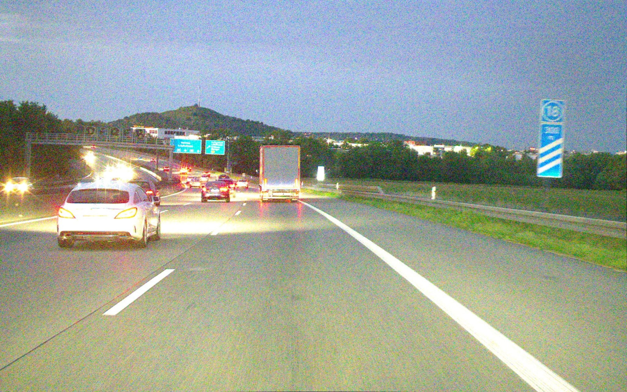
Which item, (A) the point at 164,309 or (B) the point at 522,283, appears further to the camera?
(B) the point at 522,283

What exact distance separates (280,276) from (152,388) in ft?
31.1

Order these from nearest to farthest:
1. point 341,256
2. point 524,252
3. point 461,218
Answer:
point 341,256, point 524,252, point 461,218

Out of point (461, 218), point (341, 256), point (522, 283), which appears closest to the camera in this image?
point (522, 283)

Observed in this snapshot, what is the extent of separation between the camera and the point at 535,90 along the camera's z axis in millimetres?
31386

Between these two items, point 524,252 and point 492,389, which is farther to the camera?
point 524,252

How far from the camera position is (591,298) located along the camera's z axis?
1463 cm

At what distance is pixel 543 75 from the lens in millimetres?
31404

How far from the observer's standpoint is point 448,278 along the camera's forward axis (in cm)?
1731

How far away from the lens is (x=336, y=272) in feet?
60.3

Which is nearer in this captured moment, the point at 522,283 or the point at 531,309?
the point at 531,309

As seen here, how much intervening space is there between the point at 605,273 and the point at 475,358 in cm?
956

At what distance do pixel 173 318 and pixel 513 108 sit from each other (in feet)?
69.2

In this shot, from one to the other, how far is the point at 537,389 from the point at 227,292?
750 centimetres

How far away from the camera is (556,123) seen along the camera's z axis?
31.4 metres

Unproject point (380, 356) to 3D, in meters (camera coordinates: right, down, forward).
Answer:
(0.61, 1.43, 9.77)

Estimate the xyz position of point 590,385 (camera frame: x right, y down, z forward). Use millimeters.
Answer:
(2080, 1435, 8340)

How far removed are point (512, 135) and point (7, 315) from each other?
21.8 meters

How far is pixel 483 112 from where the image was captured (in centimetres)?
3178

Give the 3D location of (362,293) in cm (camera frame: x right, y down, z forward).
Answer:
(69, 135, 1503)

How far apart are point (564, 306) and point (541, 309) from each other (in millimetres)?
541

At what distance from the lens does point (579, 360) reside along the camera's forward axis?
950 centimetres

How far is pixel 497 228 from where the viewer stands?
31.5 meters
